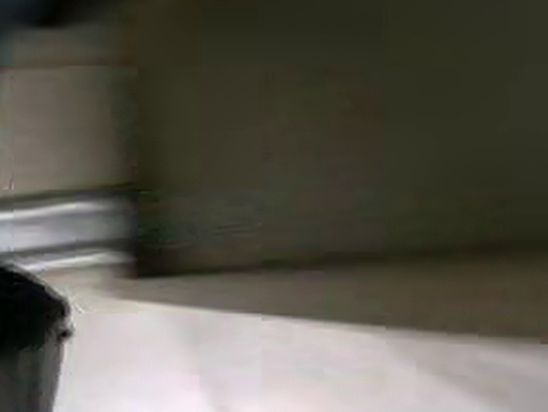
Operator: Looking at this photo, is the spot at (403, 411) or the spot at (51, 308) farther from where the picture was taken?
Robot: The spot at (403, 411), it's more distant.
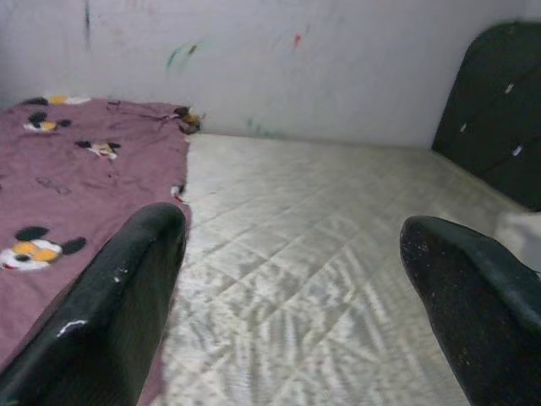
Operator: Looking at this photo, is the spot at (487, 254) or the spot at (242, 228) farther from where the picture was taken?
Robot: The spot at (242, 228), it's more distant.
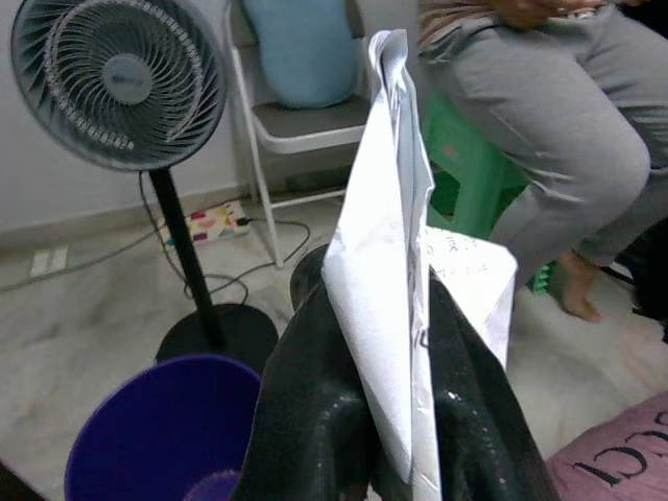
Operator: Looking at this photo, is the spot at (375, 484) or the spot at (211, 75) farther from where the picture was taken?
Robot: The spot at (211, 75), it's more distant.
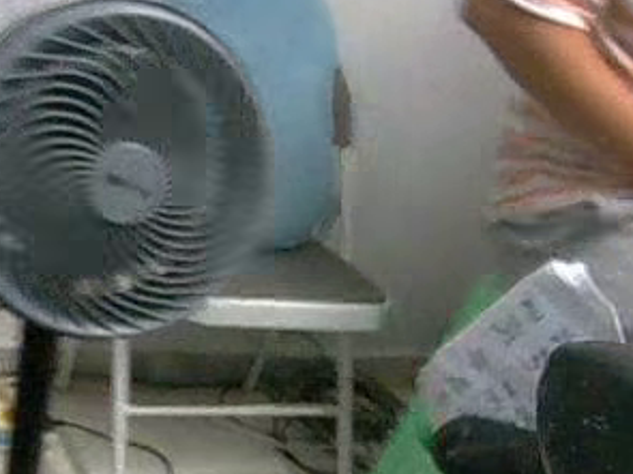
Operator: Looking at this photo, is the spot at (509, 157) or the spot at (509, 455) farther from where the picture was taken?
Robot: The spot at (509, 157), it's more distant.
